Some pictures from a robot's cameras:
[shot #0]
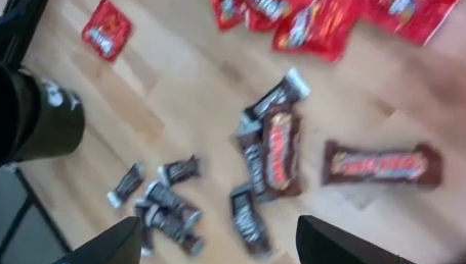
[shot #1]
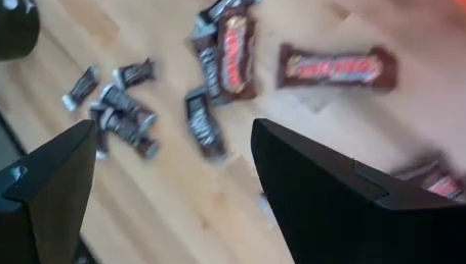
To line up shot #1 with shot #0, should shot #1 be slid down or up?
Down.
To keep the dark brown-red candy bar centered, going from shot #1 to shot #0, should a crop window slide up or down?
Down.
